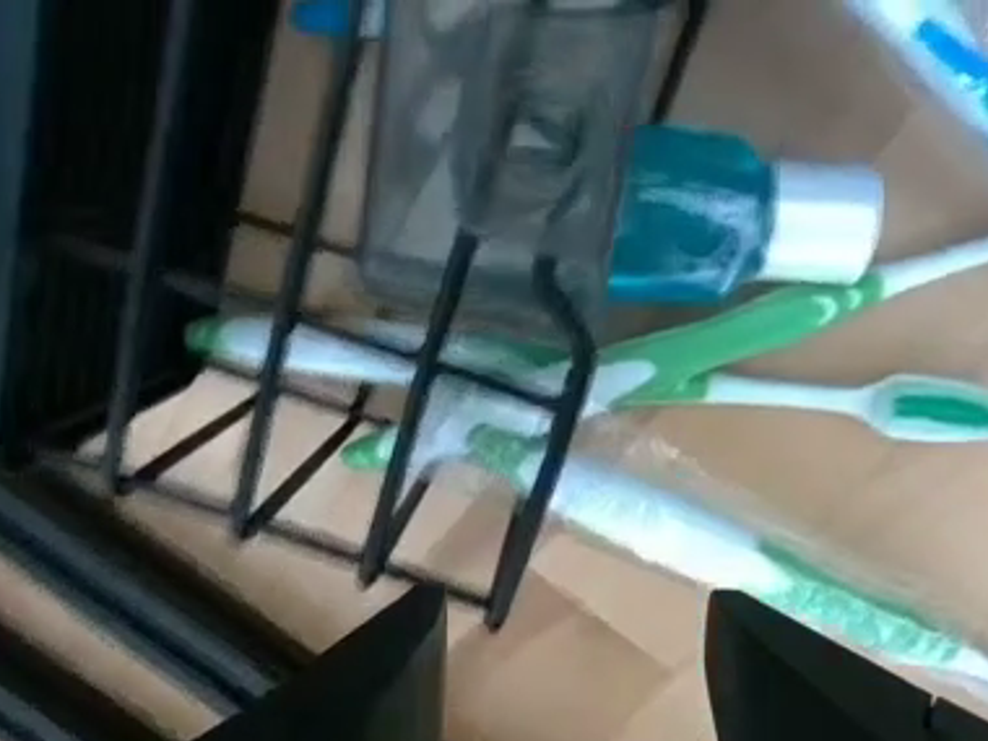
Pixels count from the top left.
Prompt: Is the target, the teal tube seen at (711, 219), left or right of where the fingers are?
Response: Right.

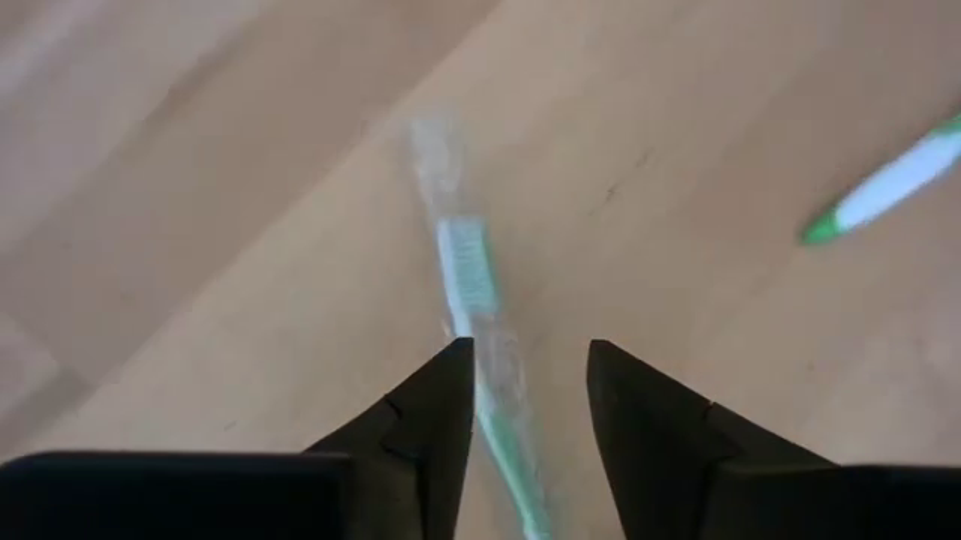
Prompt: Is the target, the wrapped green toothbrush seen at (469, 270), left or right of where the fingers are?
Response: Left.

